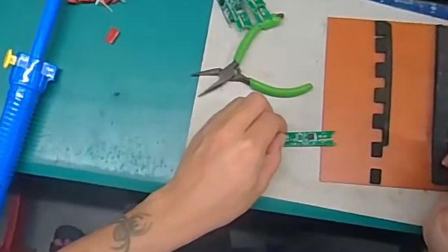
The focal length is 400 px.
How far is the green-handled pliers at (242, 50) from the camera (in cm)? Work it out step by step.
Opposite edges: (203, 90), (310, 90)
Physical span across the line of sight ≈ 10.9 cm
Span in the image = 310 - 203 = 107 px
Depth = focal length × physical span / span in the image = 400 × 10.9 / 107 = 40.7 cm
